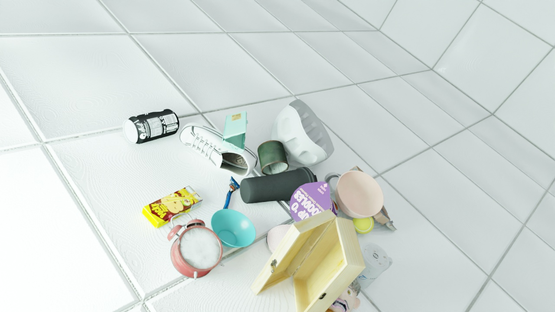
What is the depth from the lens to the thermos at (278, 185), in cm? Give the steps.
Edge pixels: (240, 194), (317, 179)
Physical size across the line of sight: about 23.1 cm
Size in pixels = sqrt((317 - 240)^2 + (194 - 179)^2) = 78 px
Focal length: about 400 px
Depth = focal length * physical size / size in pixels = 400 * 23.1 / 78 = 118.5 cm
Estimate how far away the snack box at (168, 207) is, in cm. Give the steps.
Edge pixels: (147, 219), (197, 193)
Physical size across the line of sight: about 14.2 cm
Size in pixels = sqrt((197 - 147)^2 + (219 - 193)^2) = 56 px
Depth = focal length * physical size / size in pixels = 400 * 14.2 / 56 = 101.4 cm
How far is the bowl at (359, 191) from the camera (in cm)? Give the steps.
Edge pixels: (334, 194), (383, 194)
Physical size across the line of sight: about 14.5 cm
Size in pixels = 383 - 334 = 49 px
Depth = focal length * physical size / size in pixels = 400 * 14.5 / 49 = 118.4 cm
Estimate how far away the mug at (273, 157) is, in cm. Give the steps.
Edge pixels: (269, 140), (276, 173)
Physical size across the line of sight: about 10.5 cm
Size in pixels = sqrt((276 - 269)^2 + (173 - 140)^2) = 34 px
Depth = focal length * physical size / size in pixels = 400 * 10.5 / 34 = 123.5 cm
